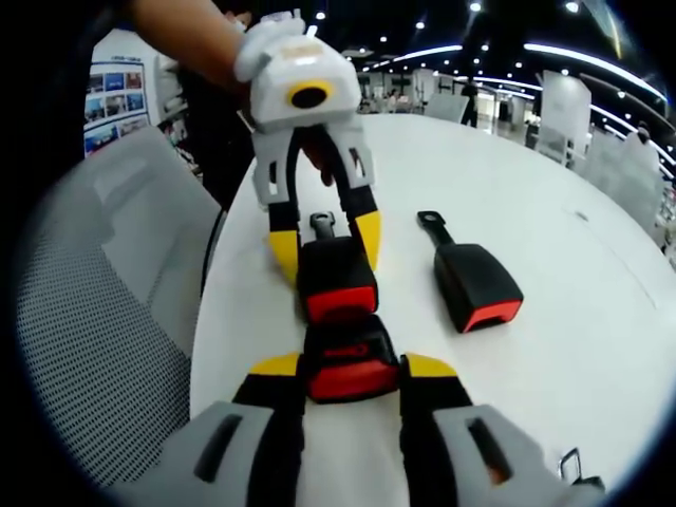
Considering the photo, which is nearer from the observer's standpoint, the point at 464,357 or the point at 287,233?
the point at 464,357

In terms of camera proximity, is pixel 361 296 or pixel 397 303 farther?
pixel 397 303

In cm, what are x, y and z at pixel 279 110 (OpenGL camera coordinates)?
(-4.3, 9.7, -11.7)

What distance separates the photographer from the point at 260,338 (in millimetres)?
146

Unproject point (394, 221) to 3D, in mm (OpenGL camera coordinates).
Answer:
(56, 43, -247)

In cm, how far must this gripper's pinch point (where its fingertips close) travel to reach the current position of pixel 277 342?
5.4

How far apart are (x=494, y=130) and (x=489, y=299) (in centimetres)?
619.9

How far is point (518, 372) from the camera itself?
10.3 centimetres

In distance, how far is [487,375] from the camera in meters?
0.11

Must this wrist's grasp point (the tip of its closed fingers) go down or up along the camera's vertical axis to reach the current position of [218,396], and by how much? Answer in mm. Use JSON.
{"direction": "down", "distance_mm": 30}

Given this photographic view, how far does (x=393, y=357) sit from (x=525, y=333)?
4.59 inches

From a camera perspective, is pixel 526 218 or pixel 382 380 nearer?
pixel 382 380

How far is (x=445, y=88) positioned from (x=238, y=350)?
6.71 meters

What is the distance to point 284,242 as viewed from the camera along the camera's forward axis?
6.43 inches

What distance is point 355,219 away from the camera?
17.0 cm

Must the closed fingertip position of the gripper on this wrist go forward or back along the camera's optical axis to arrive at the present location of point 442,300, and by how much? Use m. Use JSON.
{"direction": "forward", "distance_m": 0.034}

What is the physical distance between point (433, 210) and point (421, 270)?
0.11m

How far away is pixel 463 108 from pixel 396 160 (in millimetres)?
1242

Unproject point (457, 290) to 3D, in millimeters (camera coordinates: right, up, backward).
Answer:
(75, -22, -136)

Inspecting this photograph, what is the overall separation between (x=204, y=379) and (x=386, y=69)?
672.7 cm

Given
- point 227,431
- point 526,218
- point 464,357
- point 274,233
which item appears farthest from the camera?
point 526,218

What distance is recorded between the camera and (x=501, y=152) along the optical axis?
549 millimetres

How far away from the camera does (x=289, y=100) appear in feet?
0.36

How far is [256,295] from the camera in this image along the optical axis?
7.00 inches

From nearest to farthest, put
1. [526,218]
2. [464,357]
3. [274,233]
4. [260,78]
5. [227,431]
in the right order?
[227,431] → [260,78] → [464,357] → [274,233] → [526,218]

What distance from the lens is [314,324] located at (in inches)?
5.15

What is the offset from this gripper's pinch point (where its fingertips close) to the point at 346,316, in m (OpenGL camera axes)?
(-0.003, 0.026, -0.009)
